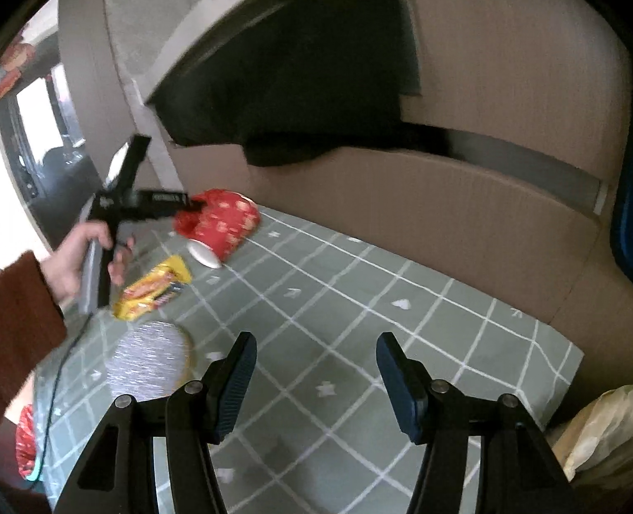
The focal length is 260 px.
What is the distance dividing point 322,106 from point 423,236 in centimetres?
15.0

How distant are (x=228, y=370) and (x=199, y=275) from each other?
23.7cm

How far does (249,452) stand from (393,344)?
0.423 ft

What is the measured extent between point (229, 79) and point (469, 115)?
27.8 centimetres

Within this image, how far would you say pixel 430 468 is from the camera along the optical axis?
3.9 centimetres

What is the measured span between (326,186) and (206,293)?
0.181 metres

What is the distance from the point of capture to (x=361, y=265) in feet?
0.836

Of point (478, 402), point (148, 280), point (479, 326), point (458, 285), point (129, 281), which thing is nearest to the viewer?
point (478, 402)

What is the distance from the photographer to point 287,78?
0.200 m

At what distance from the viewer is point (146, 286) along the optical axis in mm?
267

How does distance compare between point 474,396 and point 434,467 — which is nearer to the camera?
point 434,467

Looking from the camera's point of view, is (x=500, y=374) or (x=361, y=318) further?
(x=361, y=318)

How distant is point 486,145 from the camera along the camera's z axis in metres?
0.144

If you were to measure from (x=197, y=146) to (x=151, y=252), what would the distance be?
262mm

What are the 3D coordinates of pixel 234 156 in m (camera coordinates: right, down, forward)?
(-0.136, -0.170, 0.389)

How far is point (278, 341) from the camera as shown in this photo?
8.05 inches

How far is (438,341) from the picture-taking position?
0.570ft

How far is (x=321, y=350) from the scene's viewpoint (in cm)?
19.1

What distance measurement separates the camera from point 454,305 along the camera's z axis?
19.5cm

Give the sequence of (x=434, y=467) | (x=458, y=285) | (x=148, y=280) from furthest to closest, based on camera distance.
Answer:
(x=148, y=280)
(x=458, y=285)
(x=434, y=467)

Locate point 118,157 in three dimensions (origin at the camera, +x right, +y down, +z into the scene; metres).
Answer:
(-0.235, -0.123, 0.219)

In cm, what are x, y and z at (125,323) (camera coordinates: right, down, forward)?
(-24.1, 8.0, 24.6)

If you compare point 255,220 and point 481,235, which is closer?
point 481,235
